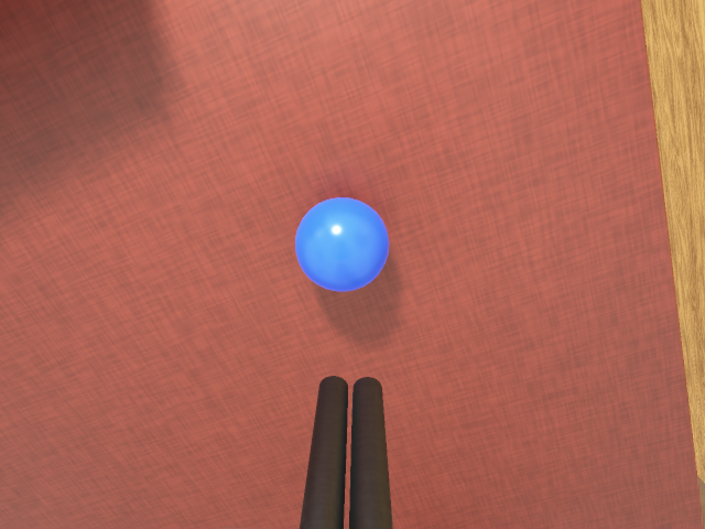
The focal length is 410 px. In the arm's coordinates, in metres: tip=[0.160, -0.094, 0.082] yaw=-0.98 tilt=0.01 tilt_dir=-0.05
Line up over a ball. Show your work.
Ball: pixel (342, 244)
Spot straight below the gripper: (352, 265)
Offset right in the image ≈ -0.005 m
Offset up in the image ≈ 0.008 m
Image right, in the arm's axes = (cos(yaw), sin(yaw)) = (cos(-0.98), sin(-0.98)) = (0.557, -0.830)
Image up, in the arm's axes = (-sin(yaw), cos(yaw)) = (0.830, 0.557)
Move = offset right · image right + offset up · image up = -0.005 · (0.557, -0.830) + 0.008 · (0.830, 0.557) = (0.004, 0.009) m
New position = tip + move = (0.160, -0.094) + (0.004, 0.009) = (0.164, -0.085) m
Length of the move = √(0.004² + 0.009²) = 0.010 m
Already lined up (within 0.02 m)? 0.010 < 0.02, so yes
